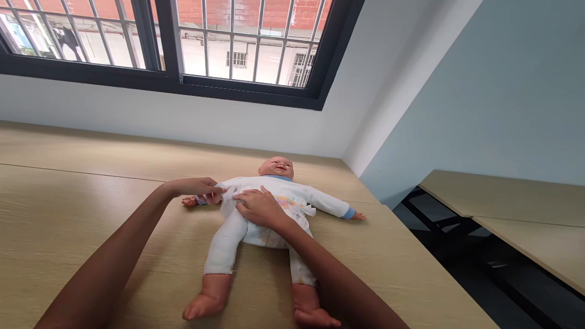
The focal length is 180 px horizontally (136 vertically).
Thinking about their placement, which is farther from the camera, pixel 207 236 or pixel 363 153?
pixel 363 153

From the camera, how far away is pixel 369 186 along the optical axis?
833 mm

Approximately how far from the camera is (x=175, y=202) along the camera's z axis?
1.408 feet

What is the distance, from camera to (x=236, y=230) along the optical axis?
12.64 inches

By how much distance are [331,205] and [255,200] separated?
23.7cm

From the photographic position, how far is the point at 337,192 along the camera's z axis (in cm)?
64.3

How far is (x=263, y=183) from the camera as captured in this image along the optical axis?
1.560 feet

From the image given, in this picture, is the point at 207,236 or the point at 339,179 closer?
the point at 207,236

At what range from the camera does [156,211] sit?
26.9 centimetres

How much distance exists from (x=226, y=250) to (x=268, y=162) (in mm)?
333

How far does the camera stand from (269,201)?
370 mm

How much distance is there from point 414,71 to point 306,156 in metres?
0.56

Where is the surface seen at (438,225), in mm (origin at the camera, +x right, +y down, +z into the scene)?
(635, 360, 913)

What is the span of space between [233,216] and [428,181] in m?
0.82

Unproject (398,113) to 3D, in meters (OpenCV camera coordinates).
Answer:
(0.338, -0.223, 0.629)

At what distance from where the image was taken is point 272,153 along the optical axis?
828mm

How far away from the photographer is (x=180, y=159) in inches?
23.45

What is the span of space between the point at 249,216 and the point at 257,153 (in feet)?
1.58

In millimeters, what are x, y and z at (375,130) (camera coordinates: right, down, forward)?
(311, -176, 732)

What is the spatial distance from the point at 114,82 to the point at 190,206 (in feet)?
2.28

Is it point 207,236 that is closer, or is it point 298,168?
point 207,236
